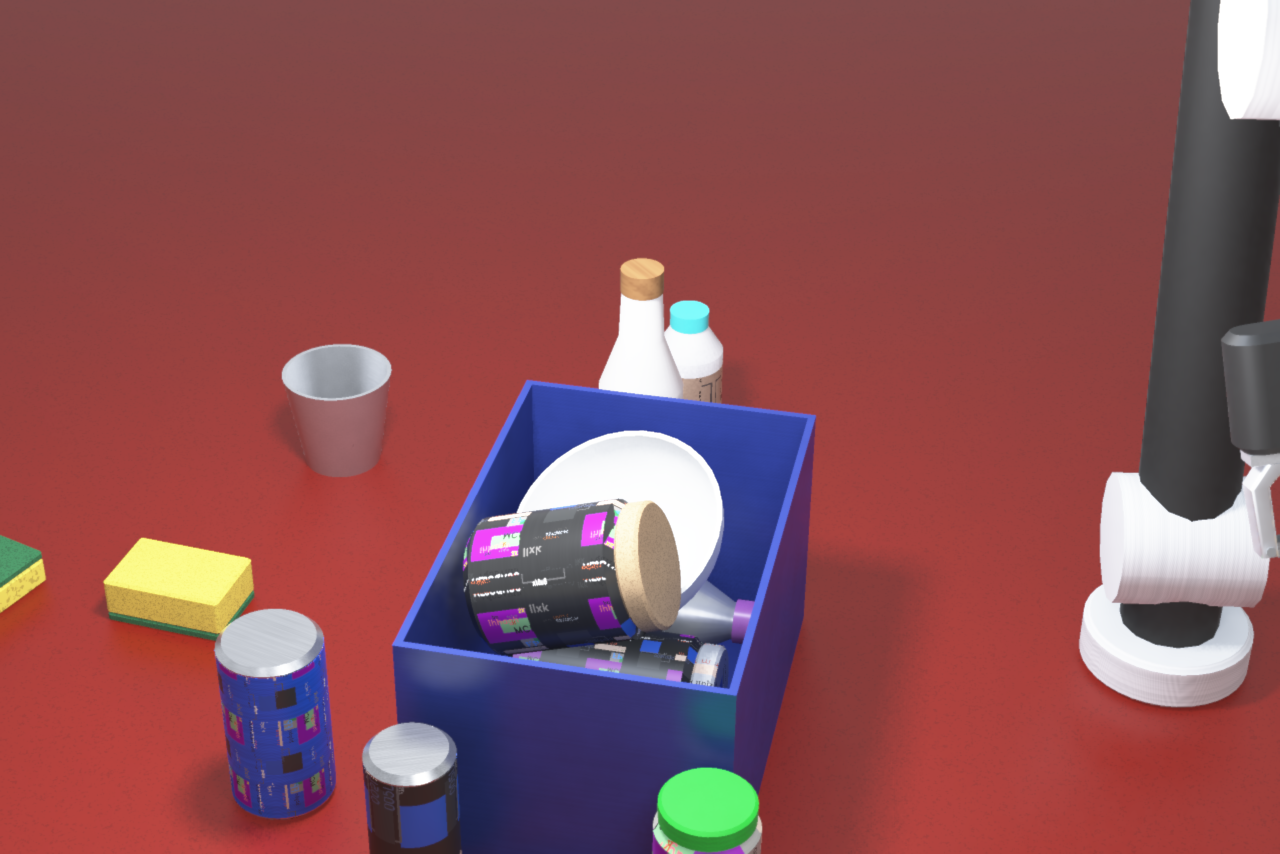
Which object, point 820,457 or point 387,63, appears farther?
point 387,63

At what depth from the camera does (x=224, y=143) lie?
220.3cm

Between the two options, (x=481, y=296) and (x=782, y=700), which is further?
(x=481, y=296)

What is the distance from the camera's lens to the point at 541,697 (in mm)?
1241

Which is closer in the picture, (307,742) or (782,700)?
(307,742)

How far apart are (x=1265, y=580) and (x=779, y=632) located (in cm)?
32.1

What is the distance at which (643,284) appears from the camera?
149.0 centimetres

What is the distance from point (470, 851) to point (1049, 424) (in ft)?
2.220

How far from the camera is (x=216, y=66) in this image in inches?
93.19

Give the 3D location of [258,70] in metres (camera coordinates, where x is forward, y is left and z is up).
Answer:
(2.359, 0.413, 0.386)

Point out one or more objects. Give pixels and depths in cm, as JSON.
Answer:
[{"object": "sponge", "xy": [179, 589], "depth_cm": 151.3}, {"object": "can", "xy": [276, 713], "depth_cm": 131.7}]

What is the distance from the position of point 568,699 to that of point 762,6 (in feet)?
4.766

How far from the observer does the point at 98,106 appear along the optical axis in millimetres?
2276

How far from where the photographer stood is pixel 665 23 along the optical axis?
8.140ft

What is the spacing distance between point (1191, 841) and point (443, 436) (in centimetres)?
68.1

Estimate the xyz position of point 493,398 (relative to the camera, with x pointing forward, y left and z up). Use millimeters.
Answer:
(1794, 121, 23)

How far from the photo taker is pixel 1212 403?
138.7 centimetres

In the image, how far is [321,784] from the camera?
1366 millimetres
